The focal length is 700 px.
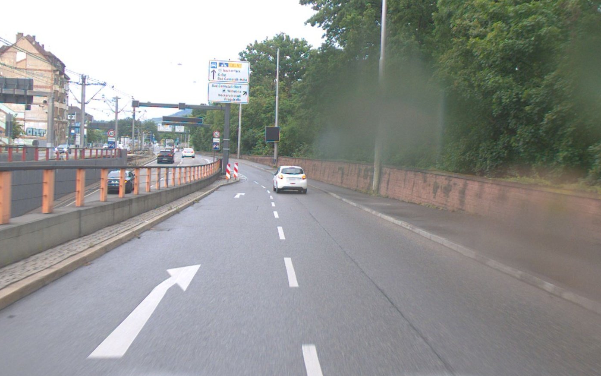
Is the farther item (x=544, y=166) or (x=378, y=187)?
(x=378, y=187)

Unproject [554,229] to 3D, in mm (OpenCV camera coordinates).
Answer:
(5706, 888, 15572)

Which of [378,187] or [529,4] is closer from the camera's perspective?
[529,4]

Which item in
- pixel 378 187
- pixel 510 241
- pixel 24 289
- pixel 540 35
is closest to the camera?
pixel 24 289

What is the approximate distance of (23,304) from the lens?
7630 mm

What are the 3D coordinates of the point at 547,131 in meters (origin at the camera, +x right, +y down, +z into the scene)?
(6.74, -1.48, 18.86)

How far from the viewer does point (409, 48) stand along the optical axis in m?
41.2

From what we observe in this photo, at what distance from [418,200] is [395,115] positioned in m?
16.6

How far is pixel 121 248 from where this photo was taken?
12761 mm

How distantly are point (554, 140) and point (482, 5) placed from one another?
5163 millimetres

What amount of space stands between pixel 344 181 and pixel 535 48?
26221 millimetres

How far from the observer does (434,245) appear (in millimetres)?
14064

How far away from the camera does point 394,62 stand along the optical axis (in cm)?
4310

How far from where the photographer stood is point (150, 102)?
174ft

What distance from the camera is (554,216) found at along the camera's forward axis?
1562 centimetres

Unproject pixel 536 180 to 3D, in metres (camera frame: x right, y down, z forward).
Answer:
(6.24, -0.18, 18.31)

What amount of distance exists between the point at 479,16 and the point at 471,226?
390 inches

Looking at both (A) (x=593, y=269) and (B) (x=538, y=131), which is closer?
(A) (x=593, y=269)

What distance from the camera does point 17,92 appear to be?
7166 cm

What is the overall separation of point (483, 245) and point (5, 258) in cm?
812

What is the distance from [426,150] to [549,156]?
48.4 feet

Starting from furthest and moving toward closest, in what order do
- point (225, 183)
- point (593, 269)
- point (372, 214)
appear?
point (225, 183) > point (372, 214) > point (593, 269)

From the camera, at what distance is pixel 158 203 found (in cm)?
2171
